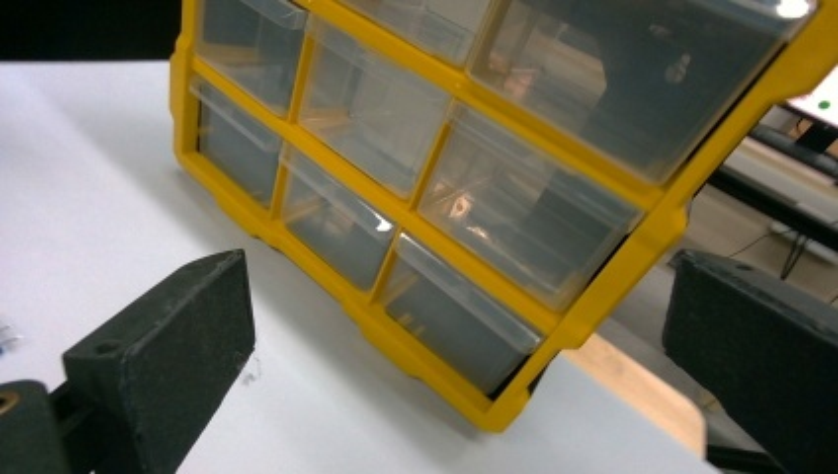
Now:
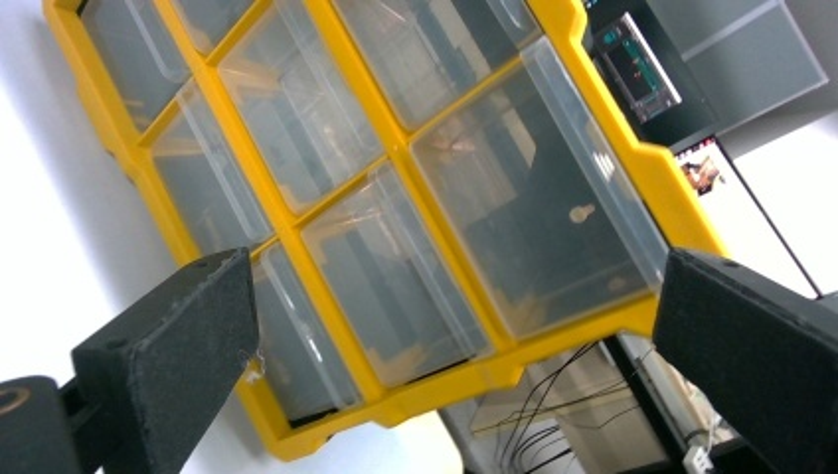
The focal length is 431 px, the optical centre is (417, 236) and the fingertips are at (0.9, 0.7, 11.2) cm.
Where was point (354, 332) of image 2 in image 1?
[515, 281]
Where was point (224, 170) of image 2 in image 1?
[336, 195]
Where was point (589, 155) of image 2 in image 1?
out of view
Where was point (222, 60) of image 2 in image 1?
[298, 115]
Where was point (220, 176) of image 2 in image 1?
[338, 204]
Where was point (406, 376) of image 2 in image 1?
[573, 290]
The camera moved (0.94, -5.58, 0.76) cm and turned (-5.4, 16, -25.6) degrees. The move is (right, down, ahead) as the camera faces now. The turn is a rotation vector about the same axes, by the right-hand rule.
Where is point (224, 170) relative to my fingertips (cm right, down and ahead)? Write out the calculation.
Same point in image 1: (336, 195)
Lens distortion: small
With the camera's turn undone = (336, 195) rotated by (5.4, -16, 25.6) degrees = (242, 86)
Disparity in y = 86 − 170 = -84 px
Pixels from centre = 86 − 236 = -150 px
Depth = (focal length × move down − pixels from centre × move ahead) ÷ disparity = (431 × (-5.58) − (-150) × 0.76) ÷ (-84) = (-2404.98 − (-114)) ÷ (-84) = -2290.98 ÷ (-84) = 27.3 cm
Right of the camera = (x − centre x) × depth ÷ focal length = (224 − 417) × 27.3 ÷ 431 = -12.2 cm
Down from the camera = (y − centre y) × depth ÷ focal length = (170 − 236) × 27.3 ÷ 431 = -4.2 cm
Offset = (right, down, depth) − fingertips = (-12.2, -4.2, 27.3) − (0.9, 0.7, 11.2) = (-13.1, -4.9, 16.1) cm
Between the fingers? no
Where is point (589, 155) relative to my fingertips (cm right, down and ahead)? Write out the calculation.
Same point in image 1: out of view, so can't triangulate
Estimated depth ≈ 17.9 cm
Right of the camera = (x − centre x) × depth ÷ focal length = (589 − 417) × 17.9 ÷ 431 = 7.1 cm
Down from the camera = (y − centre y) × depth ÷ focal length = (155 − 236) × 17.9 ÷ 431 = -3.4 cm
Offset = (right, down, depth) − fingertips = (7.1, -3.4, 17.9) − (0.9, 0.7, 11.2) = (6.2, -4.1, 6.7) cm
Between the fingers? no
